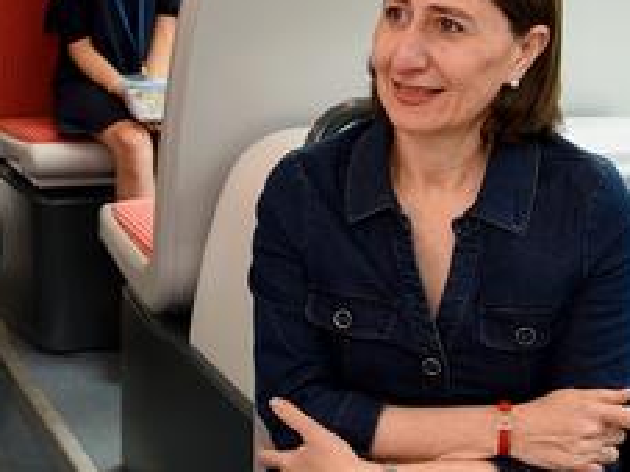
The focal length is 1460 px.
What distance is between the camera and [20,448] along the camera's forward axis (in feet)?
11.4

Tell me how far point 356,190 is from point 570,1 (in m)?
1.40

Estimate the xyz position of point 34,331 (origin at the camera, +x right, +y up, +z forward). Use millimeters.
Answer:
(-760, -262, 3929)

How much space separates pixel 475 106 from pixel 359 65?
95 centimetres

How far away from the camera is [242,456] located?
7.63 feet

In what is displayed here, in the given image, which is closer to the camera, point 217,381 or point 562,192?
point 562,192

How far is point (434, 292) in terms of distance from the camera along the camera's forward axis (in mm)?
1819

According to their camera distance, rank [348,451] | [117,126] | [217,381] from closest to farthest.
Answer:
[348,451] < [217,381] < [117,126]

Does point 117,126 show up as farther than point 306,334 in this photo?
Yes

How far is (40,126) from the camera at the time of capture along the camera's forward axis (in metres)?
4.03

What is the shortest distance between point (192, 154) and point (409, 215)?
0.93 m

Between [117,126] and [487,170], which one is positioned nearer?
[487,170]

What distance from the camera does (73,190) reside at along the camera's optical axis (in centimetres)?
388

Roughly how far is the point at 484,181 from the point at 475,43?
0.17 meters

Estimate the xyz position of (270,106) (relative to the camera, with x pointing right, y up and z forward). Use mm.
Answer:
(-83, 241, 2727)

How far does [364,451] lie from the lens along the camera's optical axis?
179 cm

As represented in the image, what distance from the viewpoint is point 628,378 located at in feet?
6.01

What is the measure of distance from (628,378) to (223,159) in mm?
1086

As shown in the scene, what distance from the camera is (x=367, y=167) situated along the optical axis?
5.98ft

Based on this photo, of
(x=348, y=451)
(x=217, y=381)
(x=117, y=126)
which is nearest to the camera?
(x=348, y=451)

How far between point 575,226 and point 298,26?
3.36 ft

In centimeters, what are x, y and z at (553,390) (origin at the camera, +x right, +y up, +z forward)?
(29, -19, 183)

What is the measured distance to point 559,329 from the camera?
1.82m
